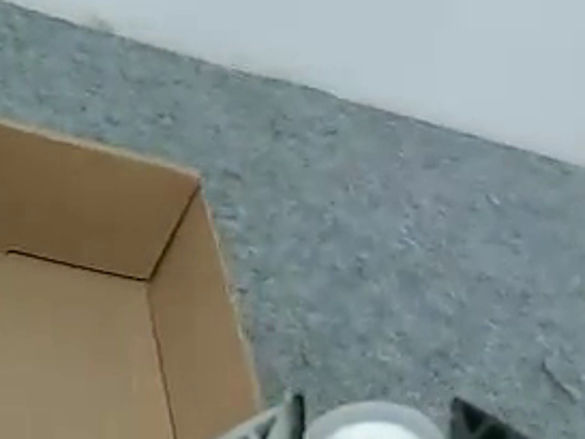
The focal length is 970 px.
<question>Work out how far pixel <97, 422> is from the camera's viewpoint. No need to be exact.</question>
<answer>About 41 centimeters</answer>
<question>Work out how far pixel <328, 228> is from the camera's viewpoint. No need to be exact.</question>
<answer>About 59 centimeters</answer>
<question>Work out how far pixel <444, 155> is from the camera's viewpoint. No need to be exact.</question>
<answer>About 70 centimeters</answer>
<question>Work out how far pixel <56, 168> is from the camera's viewpoint. No need to be exact.</question>
<answer>About 43 centimeters</answer>
<question>Work out how far pixel <562, 330> is from the camera's viewpoint. No need to be exact.</question>
<answer>About 61 centimeters</answer>
<question>Work out how far pixel <161, 71> is from the camera's viewpoint. No need to be exact.</question>
<answer>About 62 centimeters</answer>
<question>How far away does pixel <489, 106> sit from the point where this was shot? No need to be exact.</question>
<answer>About 73 centimeters</answer>
